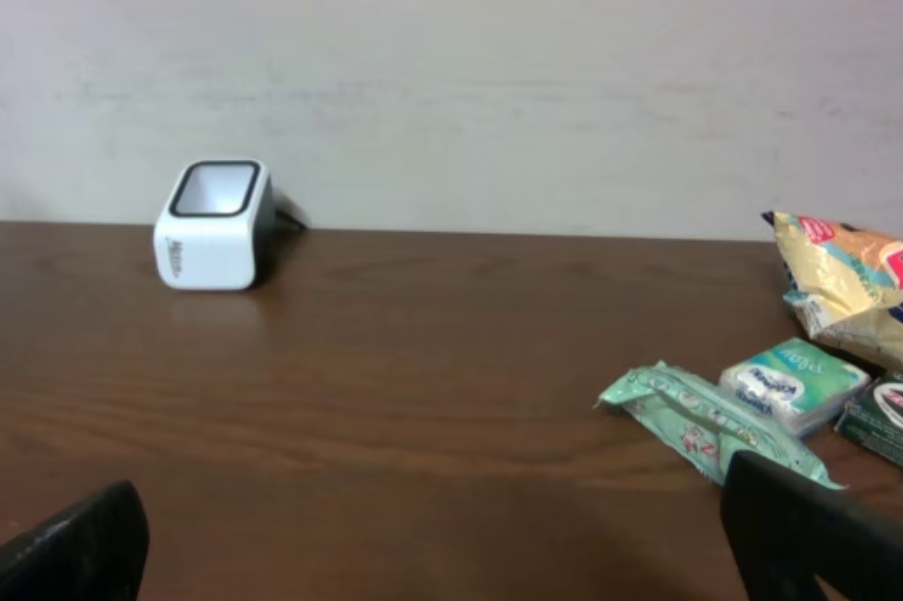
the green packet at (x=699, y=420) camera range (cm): 30.1
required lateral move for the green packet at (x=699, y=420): right
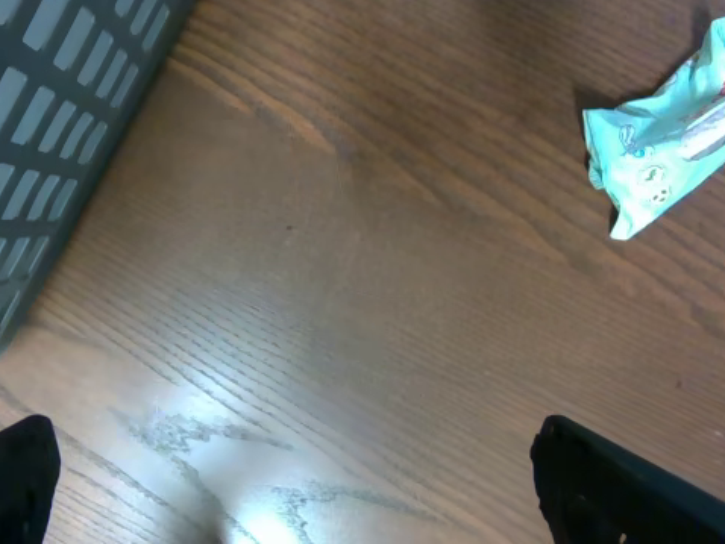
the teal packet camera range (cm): 26.5
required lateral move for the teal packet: right
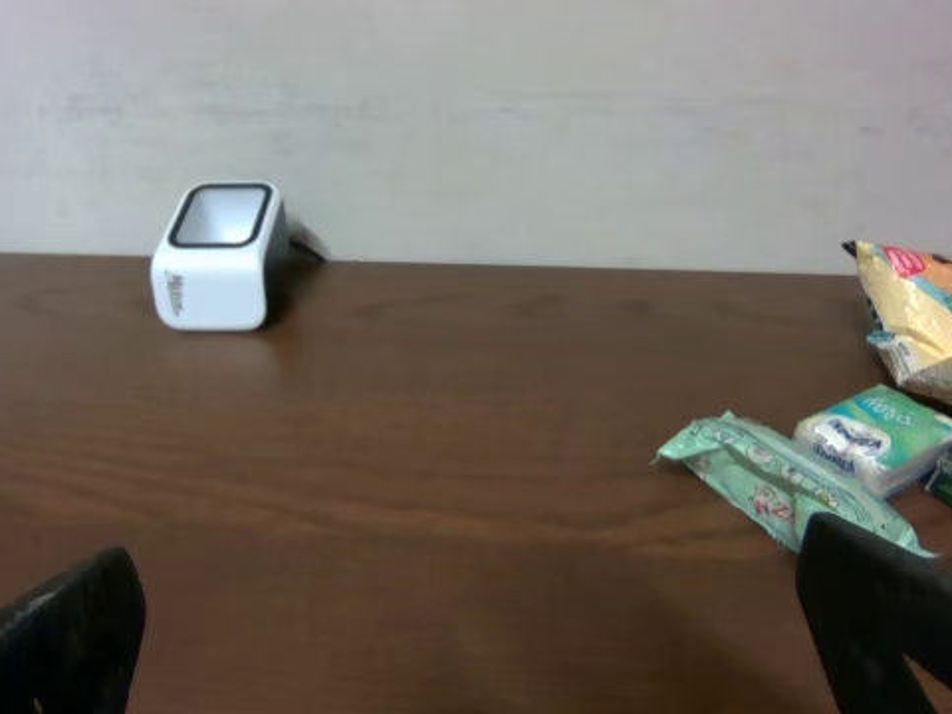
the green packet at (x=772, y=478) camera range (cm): 30.1
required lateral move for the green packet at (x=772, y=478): right
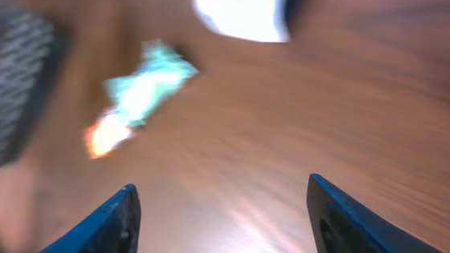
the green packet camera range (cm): 35.4
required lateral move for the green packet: left
